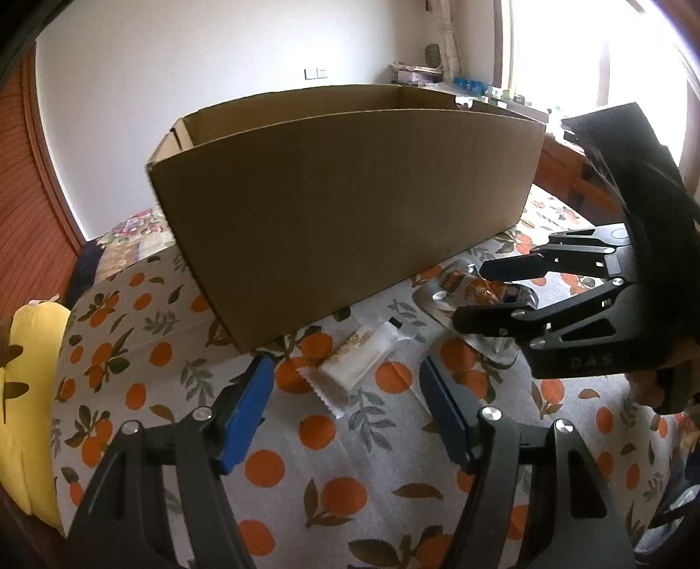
Q1. how far is it the surface at (496,298) to the orange-print cloth at (306,482)
A1. around 15.6 cm

Q2. From the camera's point of view, which is nearer: the orange-print cloth at (306,482) or the surface at (496,298)?
A2. the orange-print cloth at (306,482)

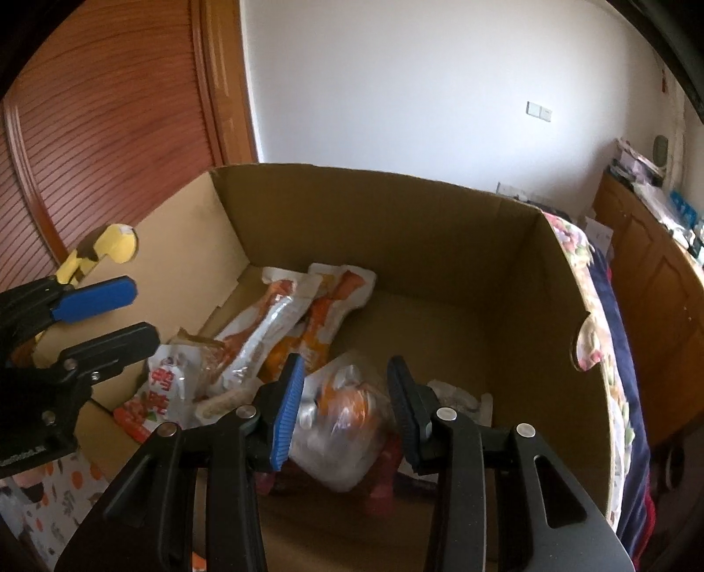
Q3. how far is it the surface at (372,241) to the surface at (364,352)
A3. around 9.2 cm

Q4. From the camera's point of view, which is nearer: the surface at (167,310) or the surface at (524,166)?
A4. the surface at (167,310)

